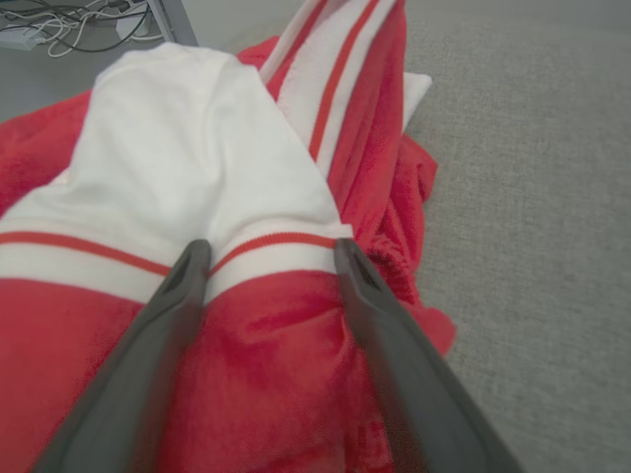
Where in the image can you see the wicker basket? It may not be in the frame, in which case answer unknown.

unknown

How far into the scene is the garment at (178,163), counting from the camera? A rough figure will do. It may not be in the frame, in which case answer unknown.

4 in.

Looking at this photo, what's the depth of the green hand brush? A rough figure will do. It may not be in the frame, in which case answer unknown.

unknown

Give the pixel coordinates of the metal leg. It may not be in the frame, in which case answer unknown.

(171,20)

